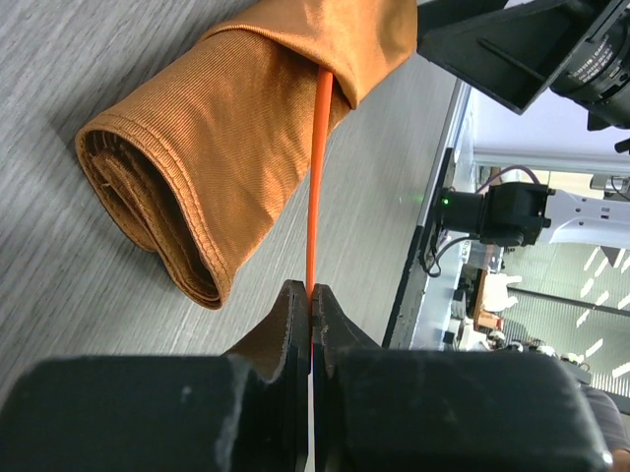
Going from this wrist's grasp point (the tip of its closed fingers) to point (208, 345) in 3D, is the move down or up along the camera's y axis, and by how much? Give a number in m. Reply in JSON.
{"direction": "down", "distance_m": 0.032}

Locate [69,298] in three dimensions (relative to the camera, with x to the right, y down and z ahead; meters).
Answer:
(-0.076, 0.019, 0.117)

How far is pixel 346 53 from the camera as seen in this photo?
19.5 cm

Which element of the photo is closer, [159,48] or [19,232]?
[19,232]

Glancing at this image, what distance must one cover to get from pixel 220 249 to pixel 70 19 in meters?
0.08

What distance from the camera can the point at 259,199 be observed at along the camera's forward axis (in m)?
0.15

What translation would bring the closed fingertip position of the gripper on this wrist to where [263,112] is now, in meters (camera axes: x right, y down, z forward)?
(-0.017, -0.067, 0.002)

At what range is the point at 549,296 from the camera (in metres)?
3.43

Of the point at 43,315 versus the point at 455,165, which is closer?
the point at 43,315

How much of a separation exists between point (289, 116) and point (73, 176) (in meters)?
0.09

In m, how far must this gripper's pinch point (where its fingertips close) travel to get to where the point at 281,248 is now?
0.08

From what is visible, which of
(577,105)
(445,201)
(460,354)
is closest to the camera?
(460,354)

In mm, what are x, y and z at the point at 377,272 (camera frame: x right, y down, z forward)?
(63, 36, 397)

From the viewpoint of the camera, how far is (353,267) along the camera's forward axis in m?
0.34

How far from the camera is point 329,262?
0.29 meters

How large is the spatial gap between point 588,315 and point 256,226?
4.00m

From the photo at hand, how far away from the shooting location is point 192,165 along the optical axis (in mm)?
117

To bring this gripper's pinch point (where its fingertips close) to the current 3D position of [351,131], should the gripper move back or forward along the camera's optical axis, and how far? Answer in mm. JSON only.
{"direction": "forward", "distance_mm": 134}

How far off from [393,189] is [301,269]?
0.19 m

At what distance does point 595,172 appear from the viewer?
0.80 meters

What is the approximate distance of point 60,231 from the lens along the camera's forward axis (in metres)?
0.11

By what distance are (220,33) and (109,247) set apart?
84 millimetres

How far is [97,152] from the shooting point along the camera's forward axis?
4.19 inches

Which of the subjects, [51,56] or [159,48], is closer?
[51,56]

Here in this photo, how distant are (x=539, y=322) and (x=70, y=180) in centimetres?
390.4

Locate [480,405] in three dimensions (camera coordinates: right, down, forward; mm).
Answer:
(13, 14, 31)

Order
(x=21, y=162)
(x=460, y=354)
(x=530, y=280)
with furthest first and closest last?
(x=530, y=280)
(x=21, y=162)
(x=460, y=354)
